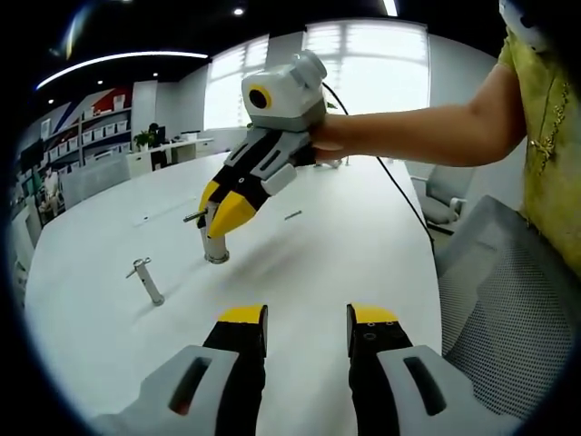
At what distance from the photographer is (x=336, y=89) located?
1.987m

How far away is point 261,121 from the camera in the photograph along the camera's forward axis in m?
0.182

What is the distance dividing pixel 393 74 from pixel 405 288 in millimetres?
2436

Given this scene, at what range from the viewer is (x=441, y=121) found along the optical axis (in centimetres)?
16.5

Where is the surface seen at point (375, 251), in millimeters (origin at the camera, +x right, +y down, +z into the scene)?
(121, 51, 307)

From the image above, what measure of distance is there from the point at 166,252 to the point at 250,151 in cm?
22.1

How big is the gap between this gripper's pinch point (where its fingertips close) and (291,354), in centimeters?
7.6

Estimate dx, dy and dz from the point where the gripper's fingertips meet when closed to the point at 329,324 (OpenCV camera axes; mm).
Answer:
(24, 52, 66)

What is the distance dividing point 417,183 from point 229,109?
3.297 meters

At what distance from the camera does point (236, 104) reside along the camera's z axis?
280.9cm

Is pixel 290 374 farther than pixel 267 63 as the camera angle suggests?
No

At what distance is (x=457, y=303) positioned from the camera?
0.630 feet

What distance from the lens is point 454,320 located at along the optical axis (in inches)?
6.99

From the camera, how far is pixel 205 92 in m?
2.968

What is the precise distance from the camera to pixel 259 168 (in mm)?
166

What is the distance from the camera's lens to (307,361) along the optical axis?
0.142m

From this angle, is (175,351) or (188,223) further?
(188,223)

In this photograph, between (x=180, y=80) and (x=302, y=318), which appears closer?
(x=302, y=318)

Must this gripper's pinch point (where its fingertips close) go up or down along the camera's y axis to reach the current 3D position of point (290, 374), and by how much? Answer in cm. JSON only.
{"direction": "down", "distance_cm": 7.7}

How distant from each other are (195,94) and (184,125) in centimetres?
85.4

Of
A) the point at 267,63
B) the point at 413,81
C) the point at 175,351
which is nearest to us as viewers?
the point at 175,351

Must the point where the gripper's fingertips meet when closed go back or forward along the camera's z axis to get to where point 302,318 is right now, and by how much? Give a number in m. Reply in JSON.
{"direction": "forward", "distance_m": 0.072}

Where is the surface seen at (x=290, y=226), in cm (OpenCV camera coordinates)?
(-2.6, 1.0, 36.2)

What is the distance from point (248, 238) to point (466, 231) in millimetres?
386

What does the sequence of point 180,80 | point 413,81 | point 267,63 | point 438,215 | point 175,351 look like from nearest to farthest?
1. point 175,351
2. point 438,215
3. point 413,81
4. point 267,63
5. point 180,80

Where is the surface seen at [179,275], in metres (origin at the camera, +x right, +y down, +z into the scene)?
(-0.173, 0.076, 0.216)
